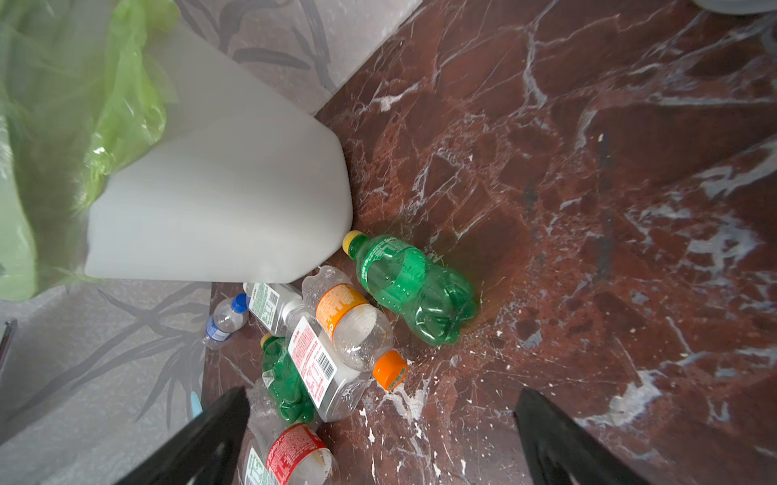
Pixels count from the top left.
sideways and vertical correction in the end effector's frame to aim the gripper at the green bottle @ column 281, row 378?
12.6 cm to the left and 22.5 cm down.
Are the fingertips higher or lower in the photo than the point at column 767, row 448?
Higher.
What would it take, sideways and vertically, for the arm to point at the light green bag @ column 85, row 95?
18.4 cm to the left and 8.9 cm up.
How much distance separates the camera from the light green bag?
17.4 cm.
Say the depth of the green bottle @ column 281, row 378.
36.4 cm.
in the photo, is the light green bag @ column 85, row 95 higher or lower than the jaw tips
Higher.
